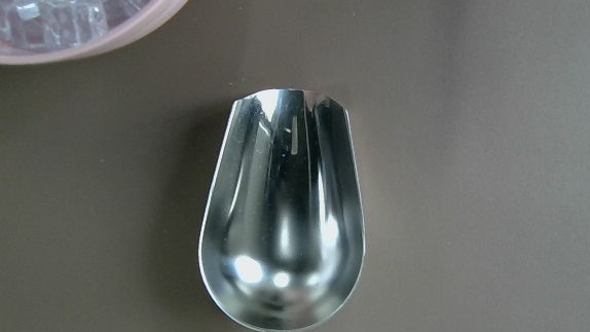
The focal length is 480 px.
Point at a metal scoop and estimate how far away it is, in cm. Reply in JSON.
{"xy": [282, 247], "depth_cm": 29.9}
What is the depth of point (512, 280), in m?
0.32
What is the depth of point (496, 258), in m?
0.32
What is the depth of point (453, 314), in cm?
32.5
